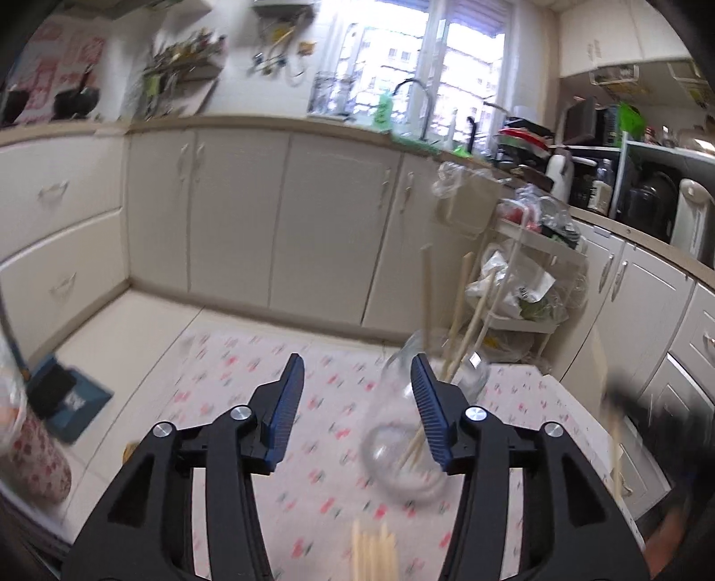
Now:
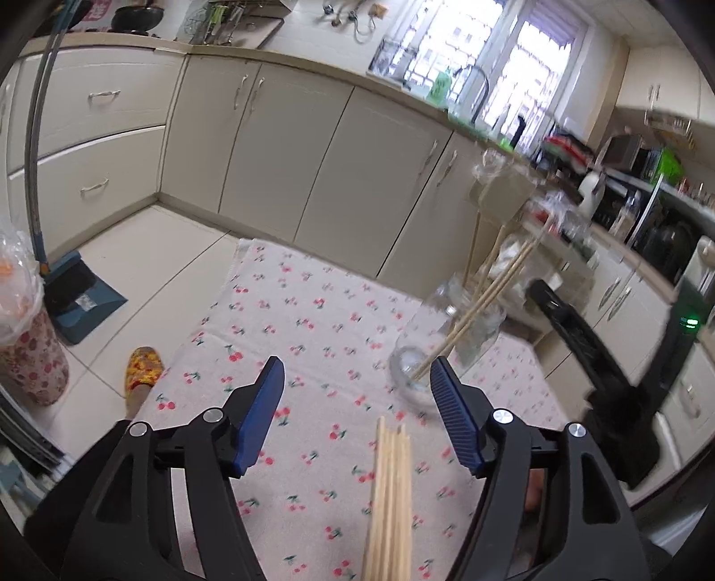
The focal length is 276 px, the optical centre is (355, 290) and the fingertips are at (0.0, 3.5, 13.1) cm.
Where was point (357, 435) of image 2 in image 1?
[326, 547]
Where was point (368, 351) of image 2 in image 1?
[333, 442]
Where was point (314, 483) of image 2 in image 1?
out of view
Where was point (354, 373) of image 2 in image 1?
[317, 473]
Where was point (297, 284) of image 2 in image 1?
[244, 376]
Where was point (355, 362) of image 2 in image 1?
[318, 459]
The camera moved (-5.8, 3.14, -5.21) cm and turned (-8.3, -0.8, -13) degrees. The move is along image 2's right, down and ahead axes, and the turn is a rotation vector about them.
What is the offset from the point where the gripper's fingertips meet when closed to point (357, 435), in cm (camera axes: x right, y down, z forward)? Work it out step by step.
Match in image 1: (326, 547)
Lens distortion: too large to triangulate
Depth by eye ~ 20.8 cm
Right of the camera ~ 0.2 cm
Down from the camera ~ 12.1 cm
From the fingertips = (right, down, depth) - fingertips = (0.2, 12.1, 20.8) - (0.0, 3.5, 13.1) = (0.2, 8.6, 7.7) cm
Between the fingers? no
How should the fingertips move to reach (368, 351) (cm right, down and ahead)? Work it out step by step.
Match in image 1: (333, 442)
Lens distortion: too large to triangulate
Depth by eye ~ 29.6 cm
Right of the camera ~ 1.4 cm
Down from the camera ~ 6.7 cm
From the fingertips = (right, down, depth) - fingertips = (1.4, 6.7, 29.6) - (0.0, 3.5, 13.1) = (1.4, 3.2, 16.5) cm
Between the fingers? no
